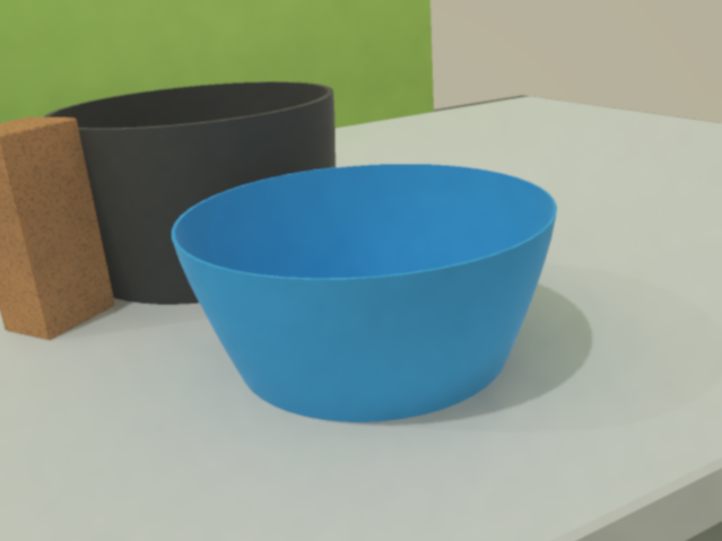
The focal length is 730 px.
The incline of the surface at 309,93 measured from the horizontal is 88°.
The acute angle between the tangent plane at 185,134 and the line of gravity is 2°.
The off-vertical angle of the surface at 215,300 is 14°.
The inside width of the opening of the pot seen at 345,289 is 0.153 metres.
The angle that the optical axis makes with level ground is 21°.
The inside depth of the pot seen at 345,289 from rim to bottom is 0.061 metres.
